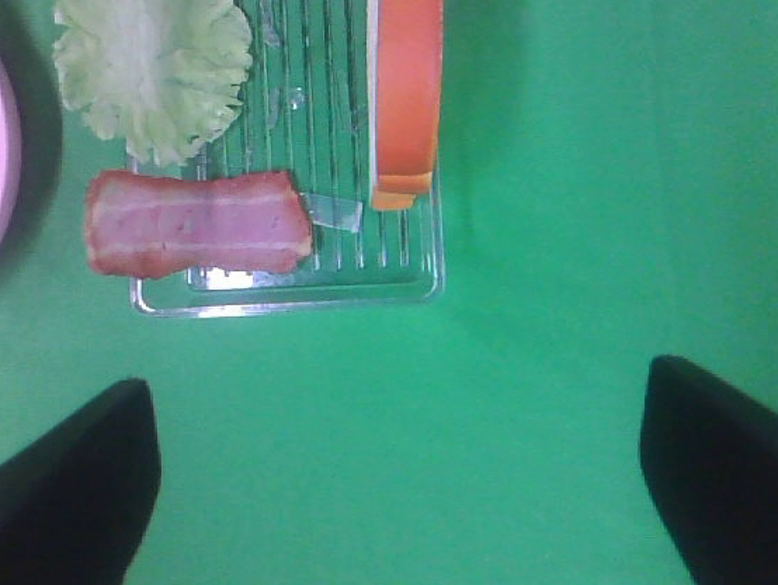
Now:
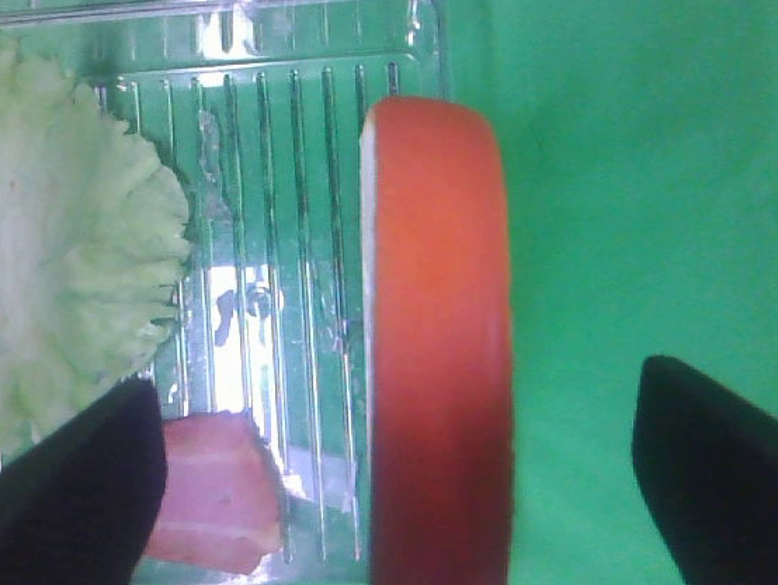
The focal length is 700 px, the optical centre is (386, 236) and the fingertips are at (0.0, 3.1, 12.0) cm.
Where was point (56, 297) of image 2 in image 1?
[167, 80]
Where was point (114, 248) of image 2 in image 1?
[202, 56]
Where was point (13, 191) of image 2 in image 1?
[145, 4]
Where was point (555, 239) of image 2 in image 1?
[495, 60]
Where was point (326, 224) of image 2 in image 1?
[344, 48]
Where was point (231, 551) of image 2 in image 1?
[277, 258]
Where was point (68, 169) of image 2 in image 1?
[174, 2]
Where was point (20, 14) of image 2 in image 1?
out of view
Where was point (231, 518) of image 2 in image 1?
[277, 237]
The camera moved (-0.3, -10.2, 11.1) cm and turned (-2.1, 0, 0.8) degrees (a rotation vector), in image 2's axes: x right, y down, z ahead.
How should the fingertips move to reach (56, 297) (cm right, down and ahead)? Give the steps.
Same point in image 1: (167, 80)
Lens distortion: small
Corrected for the turn = (167, 80) rotated by (2.1, 0, -0.8) degrees = (163, 56)
Parallax in y = 56 - 297 = -241 px
Pixels from centre = 56 - 236 = -180 px
Depth = (focal length × move down - pixels from centre × move ahead) / parallax = (700 × (-10.2) - (-180) × 11.1) / (-241) = (-7140 - (-1998)) / (-241) = -5142 / (-241) = 21.3 cm
Right of the camera ≈ -9.9 cm
Down from the camera ≈ 1.8 cm
Offset = (right, down, depth) - fingertips = (-9.9, 1.8, 21.3) - (0.0, 3.1, 12.0) = (-9.9, -1.3, 9.3) cm
Between the fingers? no
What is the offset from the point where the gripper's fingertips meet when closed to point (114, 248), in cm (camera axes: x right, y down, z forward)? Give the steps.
Same point in image 1: (202, 56)
Lens distortion: small
Corrected for the turn = (202, 56) rotated by (2.1, 0, -0.8) degrees = (197, 31)
Parallax in y = 31 - 248 = -217 px
Pixels from centre = 31 - 236 = -205 px
Depth = (focal length × move down - pixels from centre × move ahead) / parallax = (700 × (-10.2) - (-205) × 11.1) / (-217) = (-7140 - (-2275.5)) / (-217) = -4864.5 / (-217) = 22.4 cm
Right of the camera = (x - centre x) × depth / focal length = (114 - 386) × 22.4 / 700 = -8.7 cm
Down from the camera = (y - centre y) × depth / focal length = (248 - 236) × 22.4 / 700 = 0.4 cm
Offset = (right, down, depth) - fingertips = (-8.7, 0.4, 22.4) - (0.0, 3.1, 12.0) = (-8.7, -2.7, 10.4) cm
Between the fingers? no
